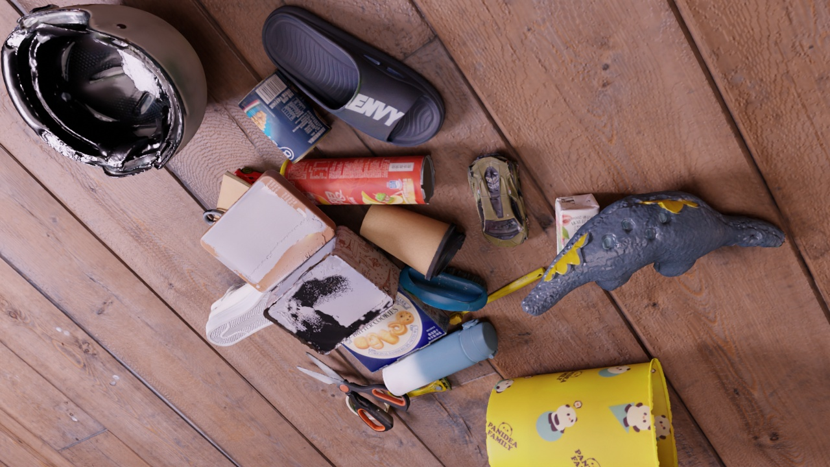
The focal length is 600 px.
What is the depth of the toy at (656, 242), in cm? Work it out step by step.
Edges: (521, 305), (783, 231)
Physical size across the line of sight ≈ 35.3 cm
Apparent size = √((783 − 521)² + (305 − 231)²) = 272 px
Distance from the camera = focal length × physical size ÷ apparent size = 600 × 35.3 ÷ 272 = 77.9 cm
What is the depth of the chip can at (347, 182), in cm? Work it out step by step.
Edges: (280, 174), (433, 170)
Physical size across the line of sight ≈ 22.1 cm
Apparent size = √((433 − 280)² + (174 − 170)²) = 153 px
Distance from the camera = focal length × physical size ÷ apparent size = 600 × 22.1 ÷ 153 = 86.7 cm
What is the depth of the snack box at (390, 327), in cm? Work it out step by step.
Edges: (365, 367), (429, 305)
Physical size across the line of sight ≈ 15.1 cm
Apparent size = √((429 − 365)² + (367 − 305)²) = 89 px
Distance from the camera = focal length × physical size ÷ apparent size = 600 × 15.1 ÷ 89 = 101.8 cm
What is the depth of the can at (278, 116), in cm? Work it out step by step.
Edges: (254, 87), (312, 148)
Physical size across the line of sight ≈ 11.7 cm
Apparent size = √((312 − 254)² + (148 − 87)²) = 84 px
Distance from the camera = focal length × physical size ÷ apparent size = 600 × 11.7 ÷ 84 = 83.6 cm
